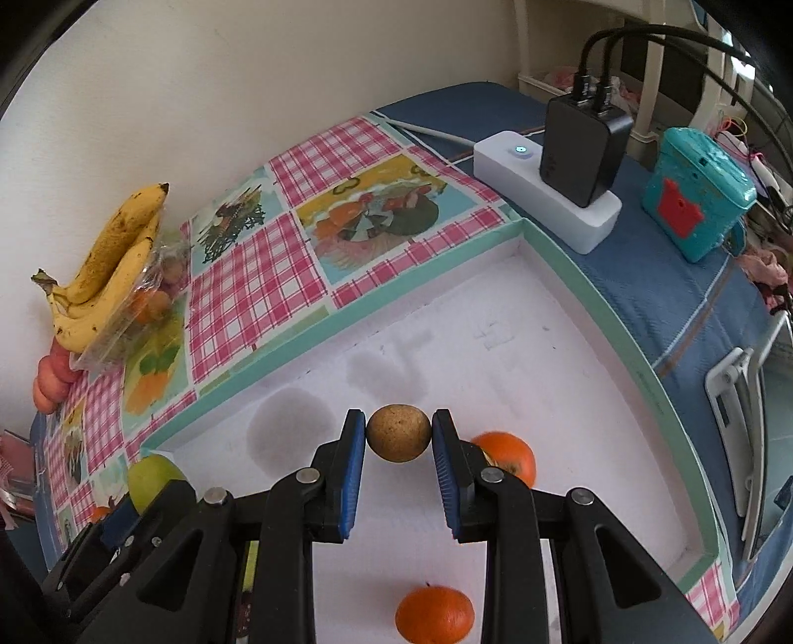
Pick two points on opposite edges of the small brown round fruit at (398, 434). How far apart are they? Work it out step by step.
Physical size ≈ 2.4 cm
Opposite edges: (398, 404), (398, 462)
Size in pixels = 462 - 404 = 58 px
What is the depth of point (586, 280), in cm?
12.6
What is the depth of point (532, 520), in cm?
5.7
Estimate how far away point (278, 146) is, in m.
0.293
